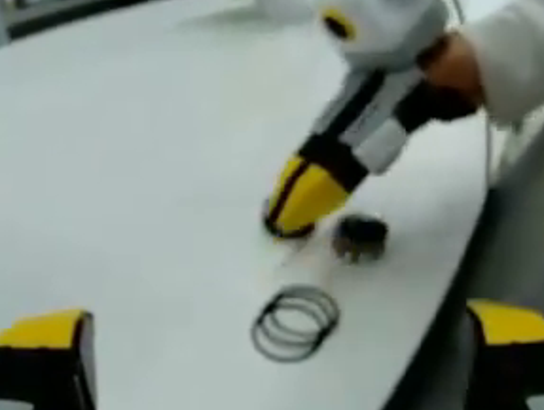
1. Roughly how far is the point at (105, 401) from the wheel at (362, 236) in the actual scene?
(a) 62 millimeters
(b) 204 millimeters
(c) 112 millimeters
(d) 370 millimeters
b
2. Find the depth of the wheel at (362, 236).
(a) 285 millimeters
(b) 524 millimeters
a
3. Find the depth of the point at (33, 350).
(a) 52 millimeters
(b) 86 millimeters
b
4. Estimate the distance that separates the point at (461, 105) and the point at (116, 401).
(a) 175 millimeters
(b) 102 millimeters
(c) 301 millimeters
c
5. What is the depth value of the point at (40, 329)?
(a) 46 millimeters
(b) 95 millimeters
b
